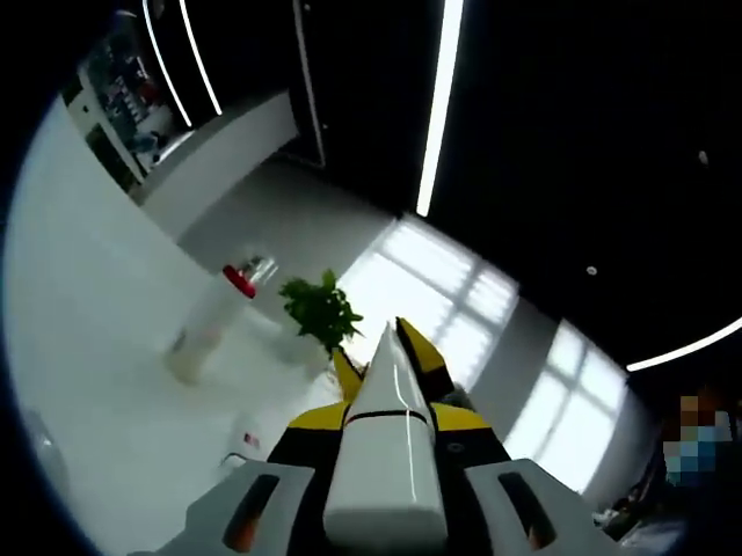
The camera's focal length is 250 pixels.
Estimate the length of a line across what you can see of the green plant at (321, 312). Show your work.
True size ≈ 30.6 cm
Endpoints: (300, 278), (340, 342)
Size in pixels = √((340 - 300)² + (342 - 278)²) = 75 px
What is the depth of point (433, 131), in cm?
160.4
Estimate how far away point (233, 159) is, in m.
2.104
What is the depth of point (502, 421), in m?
2.010
